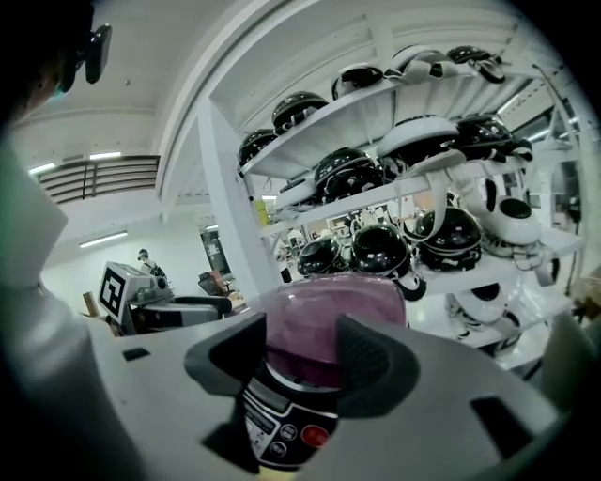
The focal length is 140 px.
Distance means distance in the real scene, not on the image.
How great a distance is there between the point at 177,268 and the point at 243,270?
3.671m

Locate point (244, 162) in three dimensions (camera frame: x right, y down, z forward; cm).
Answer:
(-34.4, -47.7, 77.2)

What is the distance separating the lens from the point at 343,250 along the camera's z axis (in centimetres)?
100.3

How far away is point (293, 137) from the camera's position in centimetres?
59.6

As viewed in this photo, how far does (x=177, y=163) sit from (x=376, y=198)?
6.967ft

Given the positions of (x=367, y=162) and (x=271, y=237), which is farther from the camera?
(x=271, y=237)

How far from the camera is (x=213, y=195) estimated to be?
0.854 meters

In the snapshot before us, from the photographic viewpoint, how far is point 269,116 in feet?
4.728

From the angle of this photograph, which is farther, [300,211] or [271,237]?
[271,237]

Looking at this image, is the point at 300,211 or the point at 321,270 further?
the point at 321,270

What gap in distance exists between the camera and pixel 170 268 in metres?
2.892

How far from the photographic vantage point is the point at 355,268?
0.730 m

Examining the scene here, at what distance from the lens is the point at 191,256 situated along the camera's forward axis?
336.2 centimetres

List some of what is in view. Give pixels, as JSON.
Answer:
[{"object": "lid", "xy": [329, 319]}]

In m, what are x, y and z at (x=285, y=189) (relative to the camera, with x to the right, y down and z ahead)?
(-0.089, -0.287, 0.759)

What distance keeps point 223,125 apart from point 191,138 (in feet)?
2.065

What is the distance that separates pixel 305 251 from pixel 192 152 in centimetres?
172.6

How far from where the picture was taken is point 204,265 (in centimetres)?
360.6
